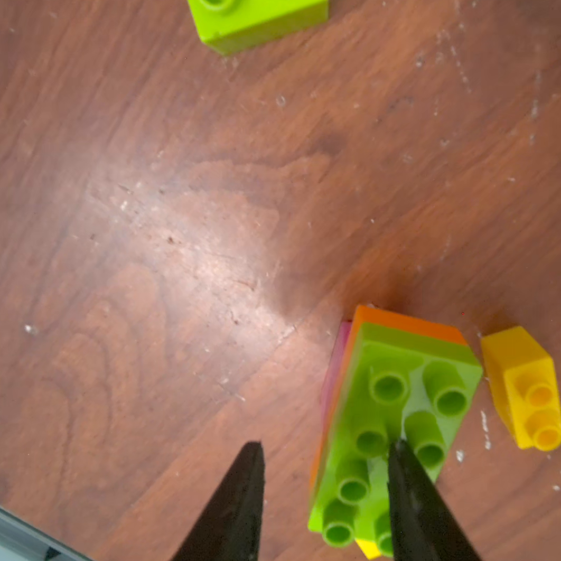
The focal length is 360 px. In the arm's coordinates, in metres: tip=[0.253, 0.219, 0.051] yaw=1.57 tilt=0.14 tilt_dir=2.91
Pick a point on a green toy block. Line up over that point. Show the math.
Green toy block: pixel (398, 389)
Spot straight below the gripper: (330, 455)
Error right in the picture ~ 0.017 m
Error up in the picture ~ 0.020 m
Picture right, in the arm's axes = (cos(yaw), sin(yaw)) = (cos(1.57), sin(1.57)) = (0.001, 1.000)
Picture up, in the arm's axes = (-sin(yaw), cos(yaw)) = (-1.000, 0.001)
Move = error right * picture right + error up * picture up = 0.017 * (0.001, 1.000) + 0.020 * (-1.000, 0.001) = (-0.020, 0.017) m
Goal = tip + move = (0.253, 0.219) + (-0.020, 0.017) = (0.233, 0.236) m
Length of the move = sqrt((-0.020)**2 + 0.017**2) = 0.026 m
Lined up before moving (within 0.02 m)? 0.026 >= 0.02, so no
